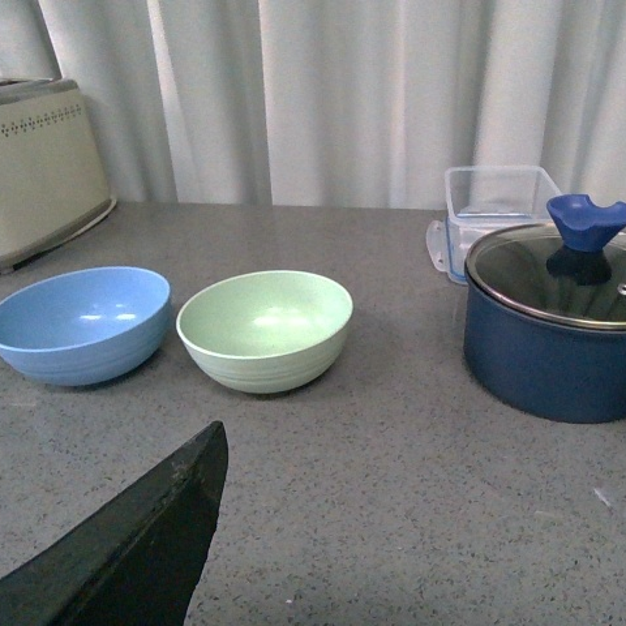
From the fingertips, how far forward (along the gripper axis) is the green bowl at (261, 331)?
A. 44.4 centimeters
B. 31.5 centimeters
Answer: B. 31.5 centimeters
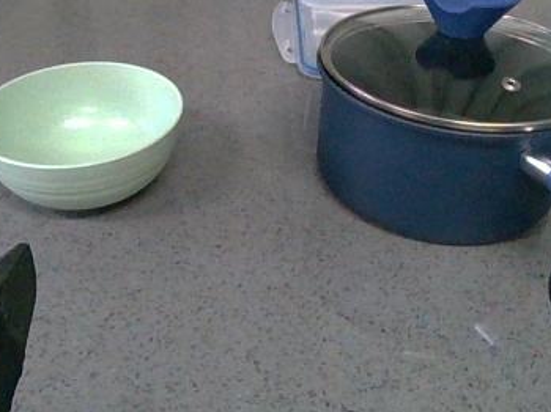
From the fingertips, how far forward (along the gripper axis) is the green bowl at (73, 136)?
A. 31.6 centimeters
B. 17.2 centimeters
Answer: A. 31.6 centimeters
